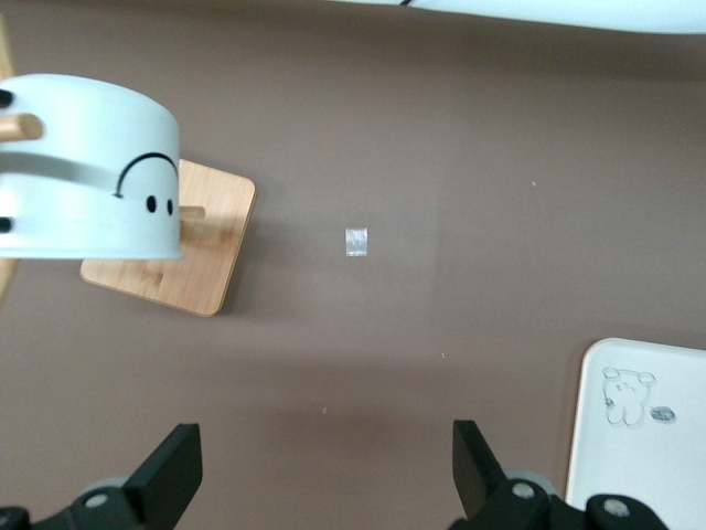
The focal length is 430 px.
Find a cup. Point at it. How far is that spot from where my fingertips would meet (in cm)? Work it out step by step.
Where the fingertips would meet: at (329, 431), depth ≈ 16.4 cm
Cup: at (83, 165), depth ≈ 20.3 cm
Ahead = object depth - fingertip depth = 20.3 - 16.4 = 3.9 cm
Right of the fingertips ≈ -12.1 cm
Down from the fingertips ≈ -11.2 cm
Straight-line distance = sqrt(ahead^2 + right^2 + down^2) = sqrt(3.9^2 + (-12.1)^2 + (-11.2)^2) = 16.9 cm
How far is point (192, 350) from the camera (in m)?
0.481
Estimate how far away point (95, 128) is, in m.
0.206
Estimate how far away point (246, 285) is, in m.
0.485
